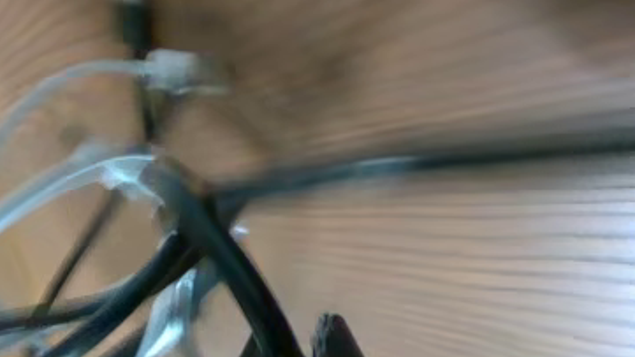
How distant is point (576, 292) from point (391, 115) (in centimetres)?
6.3

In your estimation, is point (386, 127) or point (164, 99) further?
point (164, 99)

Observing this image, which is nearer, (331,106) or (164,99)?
(331,106)

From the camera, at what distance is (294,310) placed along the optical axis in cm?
24.7

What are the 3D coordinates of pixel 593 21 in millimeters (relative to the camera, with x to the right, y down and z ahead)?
(52, -30, 109)

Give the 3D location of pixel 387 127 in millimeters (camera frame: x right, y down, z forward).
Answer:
(20, -14, 161)

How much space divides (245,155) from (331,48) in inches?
2.94

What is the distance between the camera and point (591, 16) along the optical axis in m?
0.109

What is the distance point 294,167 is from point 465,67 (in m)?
0.084

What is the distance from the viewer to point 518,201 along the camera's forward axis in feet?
0.456

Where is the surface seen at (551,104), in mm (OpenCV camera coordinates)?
(49, -16, 122)

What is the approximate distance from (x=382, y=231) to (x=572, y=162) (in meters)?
0.069

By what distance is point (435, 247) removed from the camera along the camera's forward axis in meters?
0.167

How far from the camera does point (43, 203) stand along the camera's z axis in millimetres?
545

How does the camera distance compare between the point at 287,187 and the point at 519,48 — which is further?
the point at 287,187

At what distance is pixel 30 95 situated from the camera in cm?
43.4

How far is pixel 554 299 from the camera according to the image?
14.3 centimetres

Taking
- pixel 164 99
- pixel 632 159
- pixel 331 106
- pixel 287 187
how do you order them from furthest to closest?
pixel 164 99
pixel 287 187
pixel 331 106
pixel 632 159

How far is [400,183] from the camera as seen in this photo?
0.546ft

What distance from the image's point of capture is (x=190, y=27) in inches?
8.54

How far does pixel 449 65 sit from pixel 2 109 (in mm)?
525

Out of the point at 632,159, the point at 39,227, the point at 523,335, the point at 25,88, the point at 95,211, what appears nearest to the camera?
the point at 632,159
